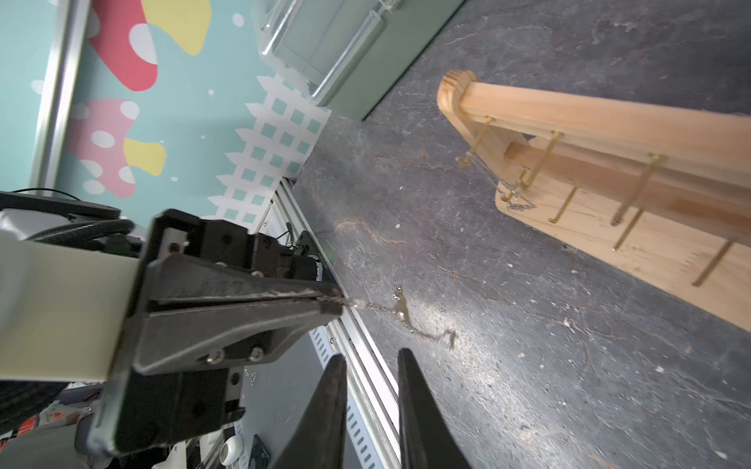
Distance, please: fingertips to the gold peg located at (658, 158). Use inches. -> Distance is 5.8 in.
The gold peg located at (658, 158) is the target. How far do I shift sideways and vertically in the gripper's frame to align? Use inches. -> It's 4.9 in to the right and 2.4 in up.
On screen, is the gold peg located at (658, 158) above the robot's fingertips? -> Yes.
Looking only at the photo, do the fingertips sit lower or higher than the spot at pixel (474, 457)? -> The fingertips are higher in the photo.
